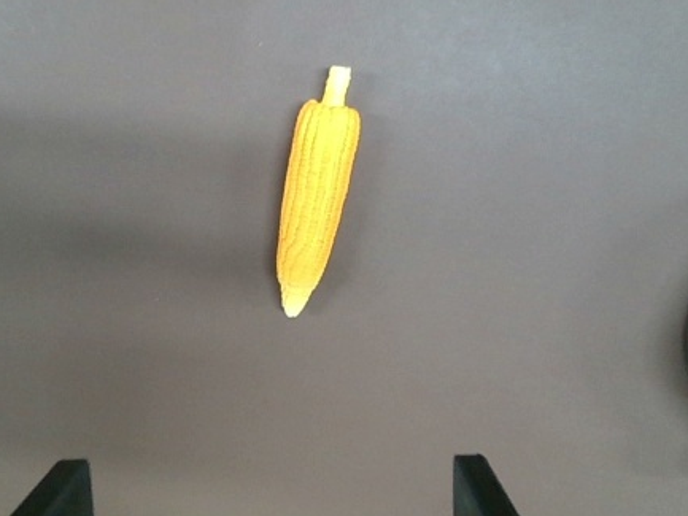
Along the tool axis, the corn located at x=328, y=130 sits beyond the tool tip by 314 millimetres.
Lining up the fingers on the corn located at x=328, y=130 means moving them 23 millimetres right and 107 millimetres up.
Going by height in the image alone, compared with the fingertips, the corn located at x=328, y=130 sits higher.
